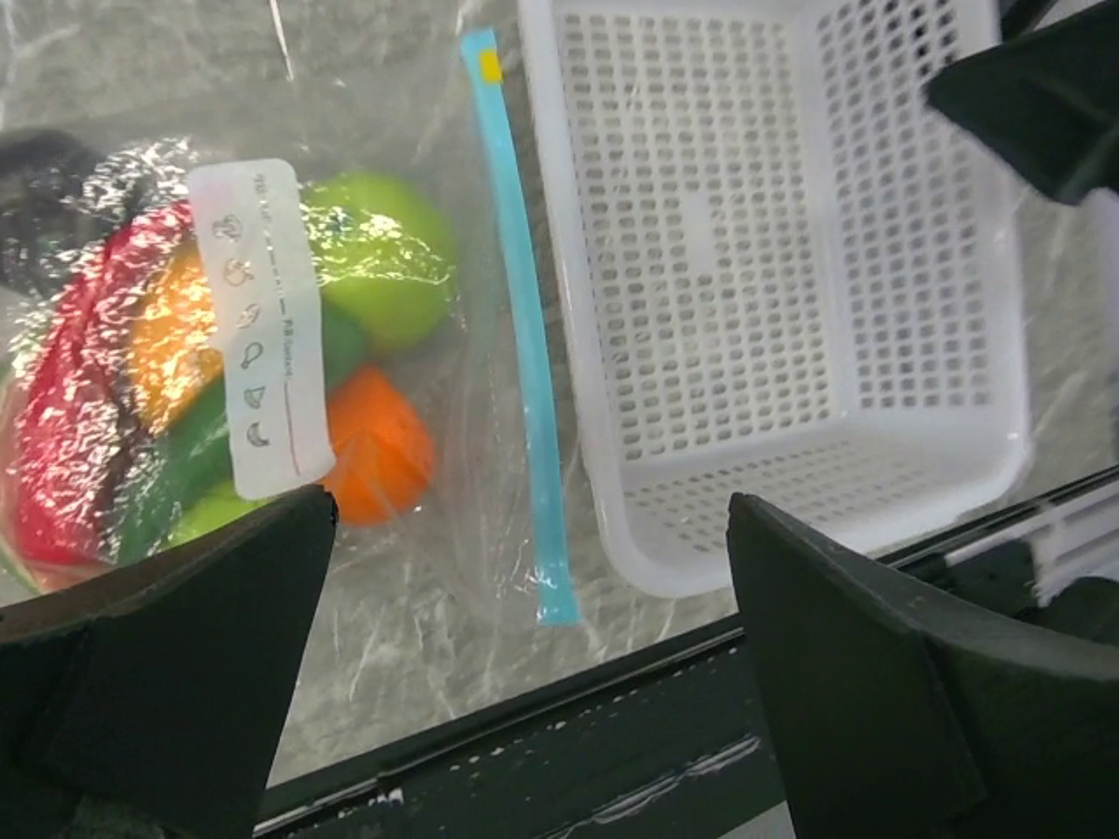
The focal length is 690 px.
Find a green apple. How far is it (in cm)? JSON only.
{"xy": [382, 245], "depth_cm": 27.2}
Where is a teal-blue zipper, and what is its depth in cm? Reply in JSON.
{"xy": [556, 607], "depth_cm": 28.2}
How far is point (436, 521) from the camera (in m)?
0.37
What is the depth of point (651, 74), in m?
0.40
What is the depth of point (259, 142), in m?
0.33
